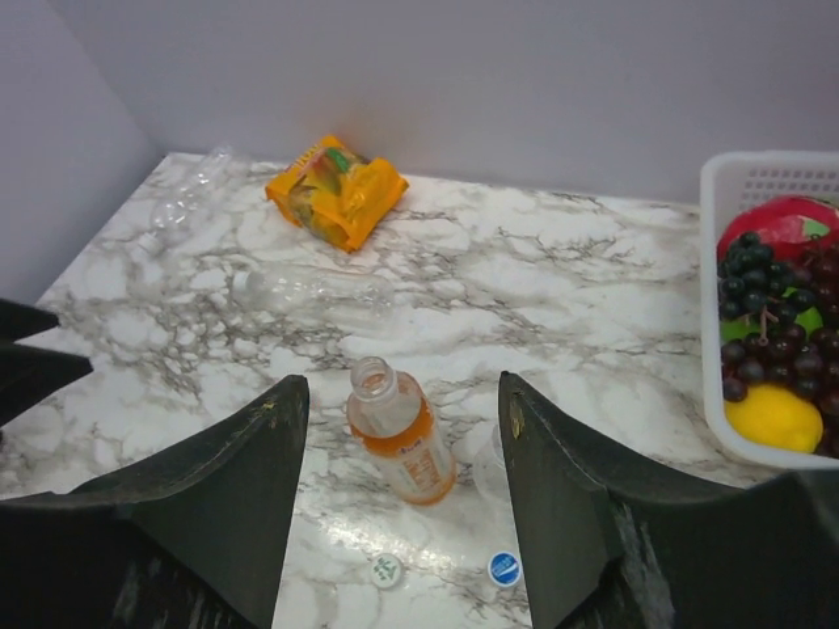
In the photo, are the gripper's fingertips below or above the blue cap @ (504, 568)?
Above
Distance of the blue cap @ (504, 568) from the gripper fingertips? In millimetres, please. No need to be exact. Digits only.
360
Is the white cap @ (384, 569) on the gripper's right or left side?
left
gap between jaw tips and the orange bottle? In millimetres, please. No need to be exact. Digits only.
221
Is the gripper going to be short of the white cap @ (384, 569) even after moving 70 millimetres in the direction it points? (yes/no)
No
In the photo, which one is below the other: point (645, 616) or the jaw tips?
Point (645, 616)
